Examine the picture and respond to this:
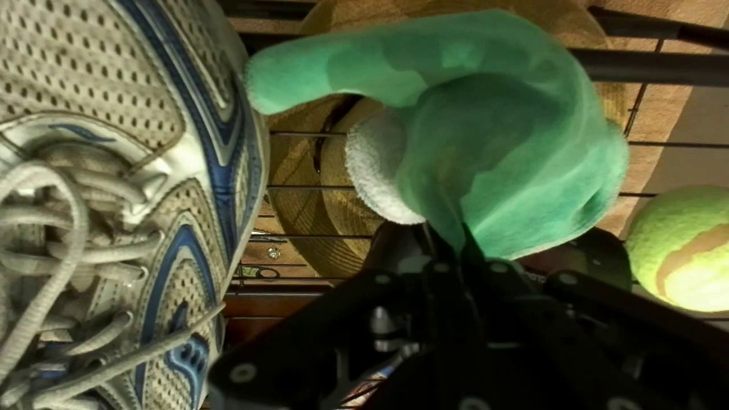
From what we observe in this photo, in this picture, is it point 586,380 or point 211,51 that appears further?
point 211,51

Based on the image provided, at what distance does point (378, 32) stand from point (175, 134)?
82 mm

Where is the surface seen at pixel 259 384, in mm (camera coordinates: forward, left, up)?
(83, 21, -35)

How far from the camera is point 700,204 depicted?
19.5cm

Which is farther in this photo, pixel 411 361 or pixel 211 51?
pixel 211 51

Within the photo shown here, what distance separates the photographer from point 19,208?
13.5 centimetres

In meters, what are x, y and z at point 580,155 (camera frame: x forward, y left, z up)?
(0.164, -0.084, 0.020)

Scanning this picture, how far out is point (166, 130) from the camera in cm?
14.3

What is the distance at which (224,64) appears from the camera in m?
0.151

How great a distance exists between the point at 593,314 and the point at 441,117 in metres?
0.088

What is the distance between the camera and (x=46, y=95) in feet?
0.422

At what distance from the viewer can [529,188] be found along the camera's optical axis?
162 mm

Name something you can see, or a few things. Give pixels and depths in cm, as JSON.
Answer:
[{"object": "towel", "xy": [512, 148], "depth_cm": 15.6}, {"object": "grey-blue shoe", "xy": [120, 171], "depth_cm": 14.8}]

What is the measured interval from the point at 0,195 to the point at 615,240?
266 millimetres

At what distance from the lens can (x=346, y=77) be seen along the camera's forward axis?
15.8cm

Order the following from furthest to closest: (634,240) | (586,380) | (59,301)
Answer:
(634,240) > (59,301) > (586,380)

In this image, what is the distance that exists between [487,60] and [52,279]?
0.164 metres

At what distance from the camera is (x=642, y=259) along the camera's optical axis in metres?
0.209
